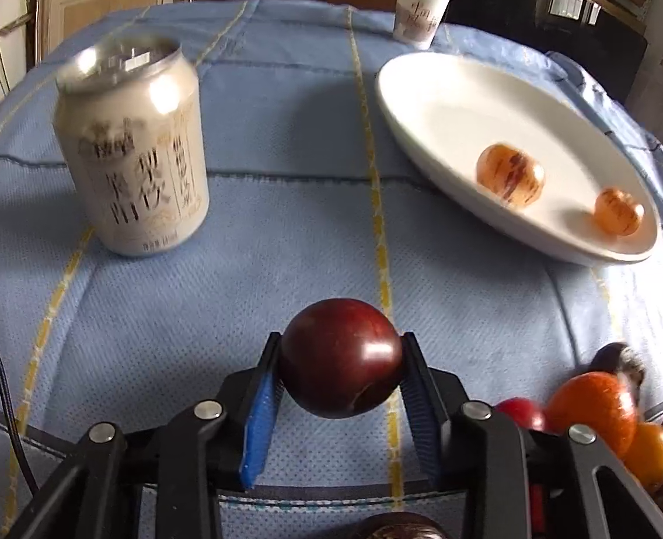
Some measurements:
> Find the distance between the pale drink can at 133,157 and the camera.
0.112 m
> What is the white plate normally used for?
It is normally used for holding or serving food.
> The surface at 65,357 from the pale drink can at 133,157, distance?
0.092 m
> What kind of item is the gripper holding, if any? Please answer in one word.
Fruit
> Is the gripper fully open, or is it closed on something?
The gripper is closed on an object held between its fingers.
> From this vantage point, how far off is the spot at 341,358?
0.099 m
